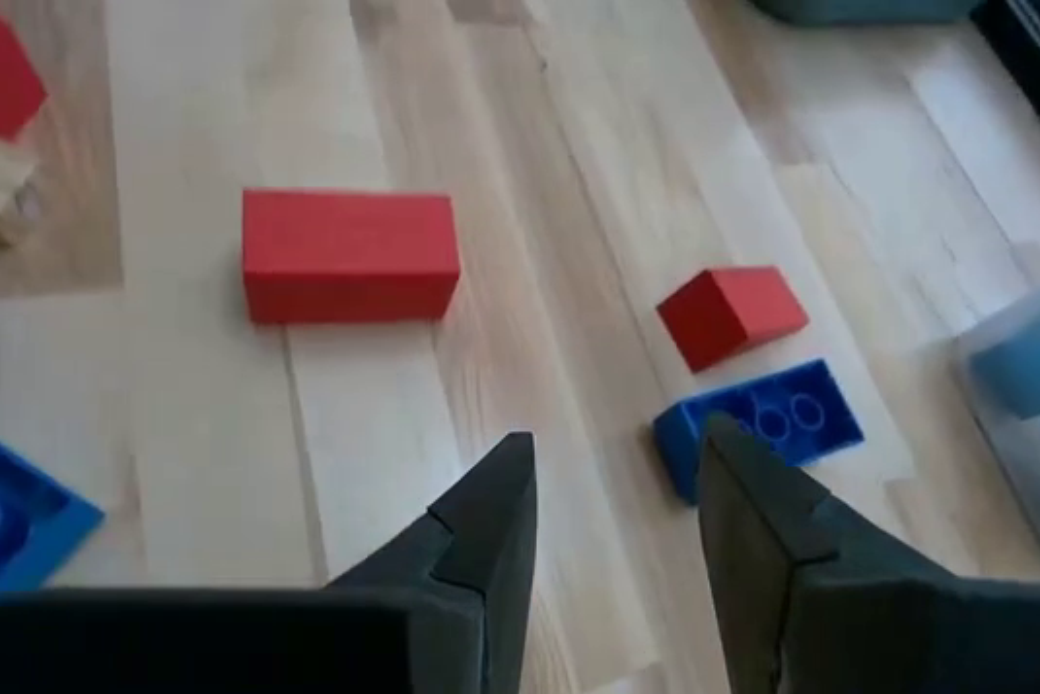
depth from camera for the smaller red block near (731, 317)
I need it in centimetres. 21.9 centimetres
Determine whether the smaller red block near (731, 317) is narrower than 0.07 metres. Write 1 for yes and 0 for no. 1
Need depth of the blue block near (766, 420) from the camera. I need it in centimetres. 21.1 centimetres
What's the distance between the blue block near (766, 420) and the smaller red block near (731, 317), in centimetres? 3.7 centimetres
